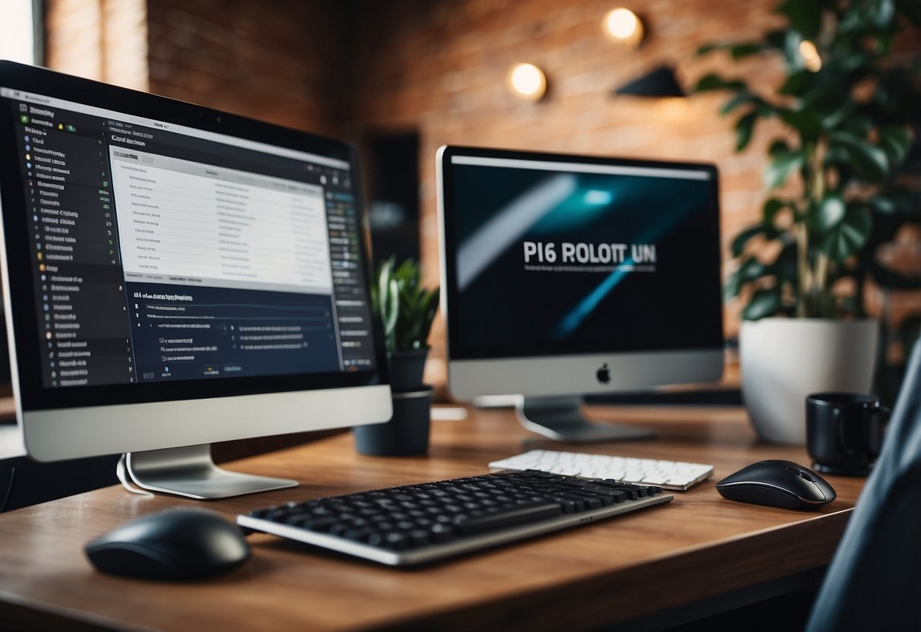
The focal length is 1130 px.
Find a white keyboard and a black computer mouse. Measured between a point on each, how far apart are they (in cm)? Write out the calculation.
White keyboard: pixel (610, 468), depth ≈ 129.2 cm
Black computer mouse: pixel (171, 545), depth ≈ 90.7 cm
Difference in the image plane ≈ 40.6 cm
Depth difference = 129.2 − 90.7 = 38.5 cm
Distance = √(difference in the image plane² + depth difference²) = √(40.6² + 38.5²) = 56.0 cm
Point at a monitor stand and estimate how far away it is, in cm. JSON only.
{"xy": [190, 475], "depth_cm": 125.6}
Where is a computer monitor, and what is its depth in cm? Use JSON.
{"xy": [578, 279], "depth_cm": 163.2}
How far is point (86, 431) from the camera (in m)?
1.094
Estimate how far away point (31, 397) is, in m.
1.058
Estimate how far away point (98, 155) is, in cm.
114.8
